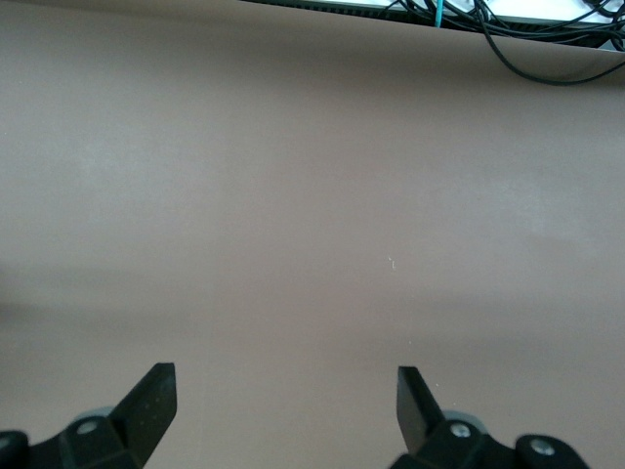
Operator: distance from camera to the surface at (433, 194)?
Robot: Around 56.5 cm.
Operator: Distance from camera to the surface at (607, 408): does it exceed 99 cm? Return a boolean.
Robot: False
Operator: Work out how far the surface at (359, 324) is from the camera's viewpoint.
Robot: Around 56.6 cm.
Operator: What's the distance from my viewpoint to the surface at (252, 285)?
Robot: Around 55.8 cm.
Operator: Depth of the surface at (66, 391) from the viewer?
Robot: Around 55.1 cm.
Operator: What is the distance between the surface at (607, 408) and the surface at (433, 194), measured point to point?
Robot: Around 43.7 cm.
